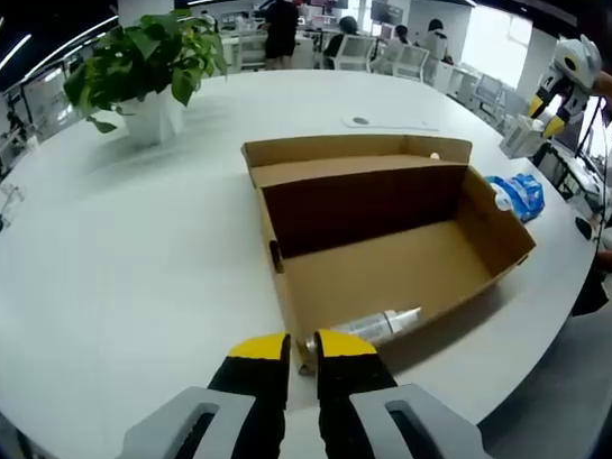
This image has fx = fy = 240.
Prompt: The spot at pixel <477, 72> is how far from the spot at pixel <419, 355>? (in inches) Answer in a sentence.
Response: The distance is about 224.7 inches.

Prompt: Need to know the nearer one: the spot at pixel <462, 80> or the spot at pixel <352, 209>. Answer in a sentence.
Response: The spot at pixel <352, 209> is the nearer one.

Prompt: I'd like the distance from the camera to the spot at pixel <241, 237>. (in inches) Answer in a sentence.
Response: It's roughly 11.1 inches from the lens.

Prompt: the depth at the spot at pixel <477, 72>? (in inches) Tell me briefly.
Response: About 123.6 inches.

